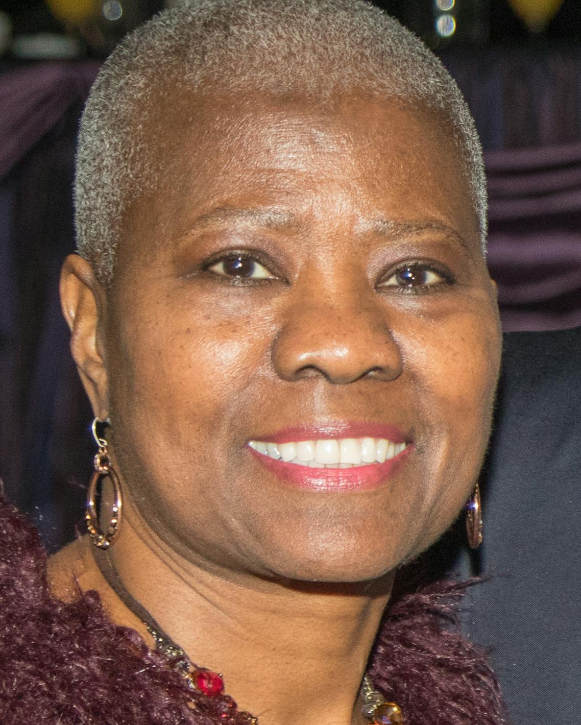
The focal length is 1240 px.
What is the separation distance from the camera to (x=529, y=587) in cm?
177

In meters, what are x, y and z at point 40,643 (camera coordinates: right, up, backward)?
(-0.25, -0.29, -1.25)

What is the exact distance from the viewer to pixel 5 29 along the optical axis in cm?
284

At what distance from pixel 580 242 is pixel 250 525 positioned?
1.49 m

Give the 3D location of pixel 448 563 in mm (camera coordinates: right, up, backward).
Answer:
(233, -297, -1830)

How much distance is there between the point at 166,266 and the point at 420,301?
0.90 ft

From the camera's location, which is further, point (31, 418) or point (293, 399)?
point (31, 418)

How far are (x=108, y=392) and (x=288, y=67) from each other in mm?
409

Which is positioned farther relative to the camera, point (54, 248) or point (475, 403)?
point (54, 248)

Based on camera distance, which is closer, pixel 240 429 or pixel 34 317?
pixel 240 429

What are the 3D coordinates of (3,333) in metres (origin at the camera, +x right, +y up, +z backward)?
(-0.57, 0.06, -2.43)

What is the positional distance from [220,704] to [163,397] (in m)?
0.33

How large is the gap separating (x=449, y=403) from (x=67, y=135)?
1330 millimetres

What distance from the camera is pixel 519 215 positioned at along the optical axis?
2.51m

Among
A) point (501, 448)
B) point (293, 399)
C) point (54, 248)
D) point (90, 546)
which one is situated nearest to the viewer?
point (293, 399)

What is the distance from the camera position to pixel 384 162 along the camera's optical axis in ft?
4.25

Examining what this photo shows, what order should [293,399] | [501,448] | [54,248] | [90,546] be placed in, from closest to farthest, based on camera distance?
[293,399], [90,546], [501,448], [54,248]

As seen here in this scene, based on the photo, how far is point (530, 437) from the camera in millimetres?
1861

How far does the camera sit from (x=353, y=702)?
1.50 meters

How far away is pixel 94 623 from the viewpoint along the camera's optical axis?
130cm

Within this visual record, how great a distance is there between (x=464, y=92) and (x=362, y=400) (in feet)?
4.56

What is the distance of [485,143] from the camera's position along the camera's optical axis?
2.51 m

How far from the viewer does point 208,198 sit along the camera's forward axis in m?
1.28
